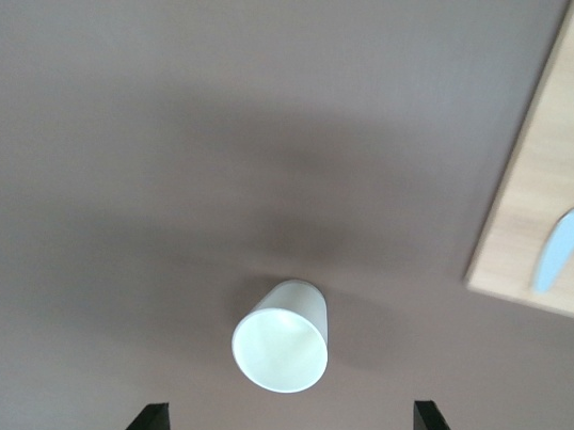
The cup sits 0.226 meters from the gripper's fingertips.
